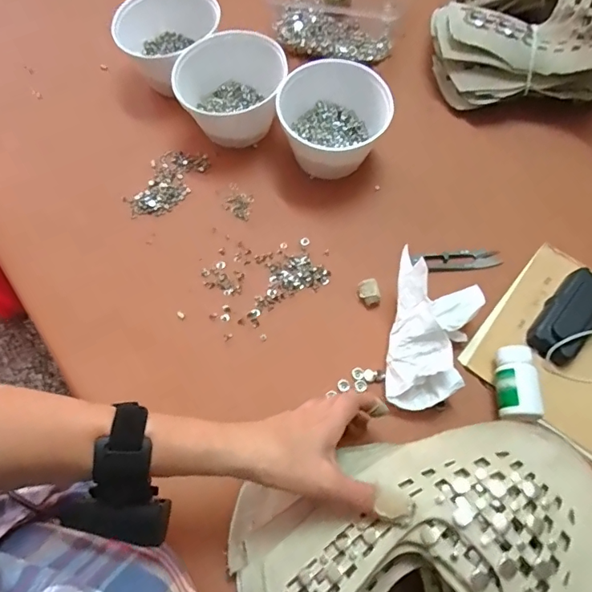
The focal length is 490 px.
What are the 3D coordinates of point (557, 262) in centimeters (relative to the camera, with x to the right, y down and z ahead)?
(29.4, -3.7, 54.8)

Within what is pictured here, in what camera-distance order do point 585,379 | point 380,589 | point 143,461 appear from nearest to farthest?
point 143,461, point 380,589, point 585,379

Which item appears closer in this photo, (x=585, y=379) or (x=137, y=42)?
(x=585, y=379)

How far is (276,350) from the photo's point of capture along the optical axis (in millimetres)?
530

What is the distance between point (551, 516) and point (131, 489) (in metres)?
0.294

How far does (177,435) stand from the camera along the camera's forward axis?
334mm

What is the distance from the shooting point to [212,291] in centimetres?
53.7

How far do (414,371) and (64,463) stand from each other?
0.306 meters

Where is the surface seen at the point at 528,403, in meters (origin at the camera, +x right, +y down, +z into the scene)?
(0.216, 0.100, 0.453)

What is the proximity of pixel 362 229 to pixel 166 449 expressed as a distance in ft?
1.133

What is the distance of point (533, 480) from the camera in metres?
0.357

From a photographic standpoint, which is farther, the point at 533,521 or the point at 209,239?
the point at 209,239

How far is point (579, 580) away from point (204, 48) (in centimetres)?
62.0

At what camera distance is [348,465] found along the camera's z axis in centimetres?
40.7

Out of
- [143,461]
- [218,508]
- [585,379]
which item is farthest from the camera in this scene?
[585,379]

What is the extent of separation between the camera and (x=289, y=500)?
0.404m

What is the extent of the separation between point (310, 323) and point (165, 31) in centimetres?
44.3

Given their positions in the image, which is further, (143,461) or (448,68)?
(448,68)

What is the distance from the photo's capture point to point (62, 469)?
0.316m

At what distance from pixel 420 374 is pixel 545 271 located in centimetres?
20.6

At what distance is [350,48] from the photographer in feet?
2.194

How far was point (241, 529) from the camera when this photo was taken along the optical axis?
0.428m

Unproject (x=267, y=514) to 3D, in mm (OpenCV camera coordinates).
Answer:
(-24, 181, 404)
